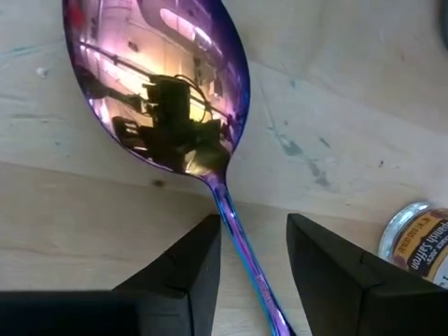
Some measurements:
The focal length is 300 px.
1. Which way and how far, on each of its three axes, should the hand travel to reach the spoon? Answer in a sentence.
The displacement from the fingertips to the spoon in the end-effector frame is 2.6 cm left, 5.8 cm up and 1.5 cm back.
